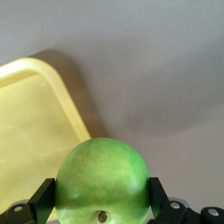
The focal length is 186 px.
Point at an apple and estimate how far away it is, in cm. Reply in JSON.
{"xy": [101, 184], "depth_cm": 12.9}
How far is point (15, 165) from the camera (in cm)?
30.9
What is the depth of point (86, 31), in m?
0.216
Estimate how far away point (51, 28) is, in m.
0.215
